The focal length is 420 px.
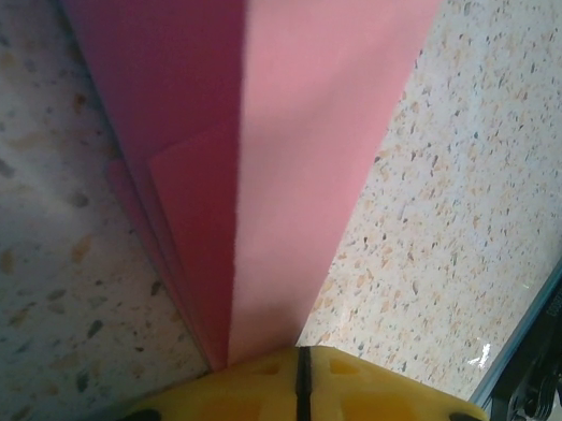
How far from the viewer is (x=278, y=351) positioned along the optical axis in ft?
0.276

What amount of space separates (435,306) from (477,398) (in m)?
0.114

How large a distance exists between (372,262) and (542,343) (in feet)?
0.731

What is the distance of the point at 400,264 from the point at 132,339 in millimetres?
78

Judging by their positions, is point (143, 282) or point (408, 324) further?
point (408, 324)

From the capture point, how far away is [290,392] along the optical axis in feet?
0.222

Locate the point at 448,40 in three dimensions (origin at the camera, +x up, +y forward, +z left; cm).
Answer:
(4.4, 10.6, -4.3)

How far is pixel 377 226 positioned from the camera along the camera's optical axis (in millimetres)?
105

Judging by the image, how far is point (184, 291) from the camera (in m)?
0.066

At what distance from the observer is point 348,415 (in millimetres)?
68

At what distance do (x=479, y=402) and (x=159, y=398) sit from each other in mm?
218

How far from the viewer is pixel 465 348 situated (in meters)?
0.181

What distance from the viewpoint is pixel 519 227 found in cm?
19.1

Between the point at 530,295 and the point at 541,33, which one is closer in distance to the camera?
the point at 541,33

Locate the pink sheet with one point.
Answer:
[308,117]

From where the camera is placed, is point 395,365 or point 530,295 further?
point 530,295

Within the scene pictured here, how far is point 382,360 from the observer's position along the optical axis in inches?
4.98

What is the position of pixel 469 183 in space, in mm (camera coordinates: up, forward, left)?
(9, 137, -63)
